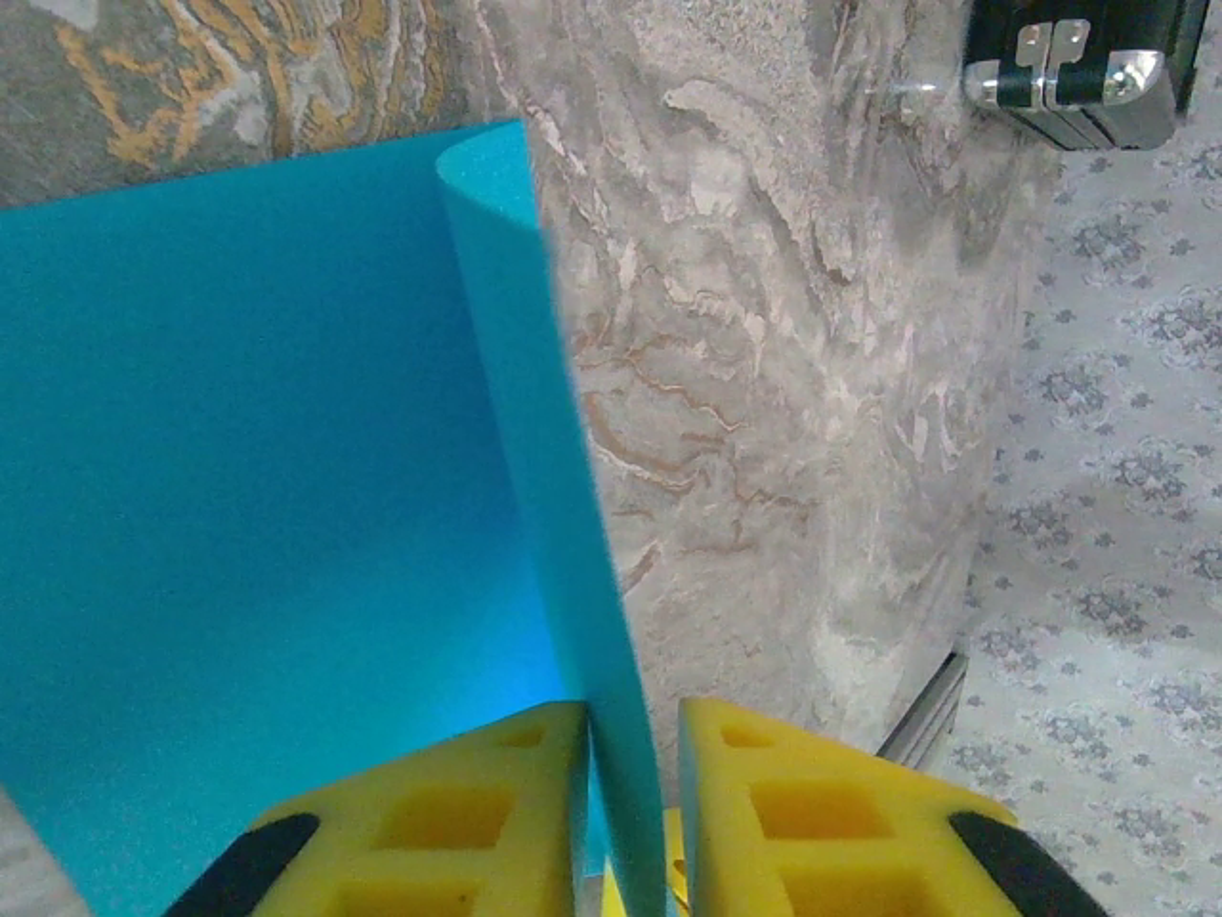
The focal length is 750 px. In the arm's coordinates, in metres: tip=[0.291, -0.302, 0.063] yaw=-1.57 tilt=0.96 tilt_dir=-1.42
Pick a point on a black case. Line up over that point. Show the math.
Black case: at (1093, 75)
Going straight down, the gripper lands at: (414, 638)
Gap right in the picture ≈ 0.272 m
Gap up in the picture ≈ 0.106 m
Picture right, in the arm's axes = (cos(yaw), sin(yaw)) = (cos(-1.57), sin(-1.57)) = (0.001, -1.000)
Picture up, in the arm's axes = (-sin(yaw), cos(yaw)) = (1.000, 0.001)
Move = gap right × picture right + gap up × picture up = 0.272 × (0.001, -1.000) + 0.106 × (1.000, 0.001) = (0.106, -0.272) m
Target = tip + move = (0.291, -0.302) + (0.106, -0.272) = (0.397, -0.574) m
Distance to move = √(0.106² + (-0.272)²) = 0.292 m
Lined up before moving (within 0.02 m)? 0.292 ≥ 0.02, so no
